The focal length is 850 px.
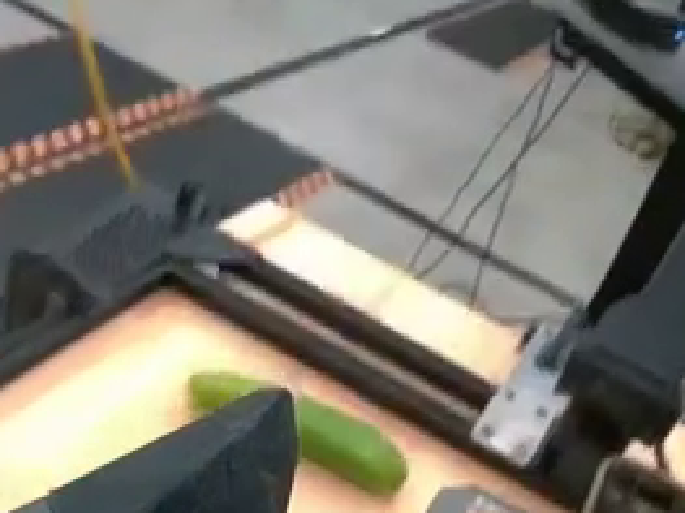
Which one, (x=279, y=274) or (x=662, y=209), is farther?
(x=662, y=209)

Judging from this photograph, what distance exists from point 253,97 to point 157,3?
0.712 metres

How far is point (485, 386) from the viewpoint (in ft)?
2.249

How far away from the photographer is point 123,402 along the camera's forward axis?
0.615 metres

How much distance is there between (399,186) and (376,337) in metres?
2.074

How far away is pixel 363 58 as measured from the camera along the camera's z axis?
11.743 feet

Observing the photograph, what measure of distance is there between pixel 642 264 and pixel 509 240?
1.457 meters

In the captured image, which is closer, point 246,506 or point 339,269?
point 246,506

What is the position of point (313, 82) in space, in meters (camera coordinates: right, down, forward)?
(-0.090, -0.644, 3.240)

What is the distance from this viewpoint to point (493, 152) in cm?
318.4

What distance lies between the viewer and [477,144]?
3196 millimetres

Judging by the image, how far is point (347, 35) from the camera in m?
3.711

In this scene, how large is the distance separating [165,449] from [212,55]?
3.202m

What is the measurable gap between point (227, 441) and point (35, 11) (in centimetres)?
321.9

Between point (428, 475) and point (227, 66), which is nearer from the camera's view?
point (428, 475)

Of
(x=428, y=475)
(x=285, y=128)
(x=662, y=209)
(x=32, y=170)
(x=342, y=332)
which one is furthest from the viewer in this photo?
(x=285, y=128)

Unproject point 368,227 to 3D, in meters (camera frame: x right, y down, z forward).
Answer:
(0.085, -0.082, 2.509)

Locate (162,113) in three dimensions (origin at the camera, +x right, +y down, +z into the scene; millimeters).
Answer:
(-523, -431, 2733)

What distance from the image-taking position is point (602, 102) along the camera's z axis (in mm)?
3945

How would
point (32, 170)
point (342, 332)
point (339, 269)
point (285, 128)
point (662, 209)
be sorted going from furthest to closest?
point (285, 128) > point (32, 170) > point (662, 209) > point (339, 269) > point (342, 332)

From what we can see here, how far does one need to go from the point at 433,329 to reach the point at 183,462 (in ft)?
2.246

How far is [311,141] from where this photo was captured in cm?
284.2

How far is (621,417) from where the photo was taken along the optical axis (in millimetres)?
581
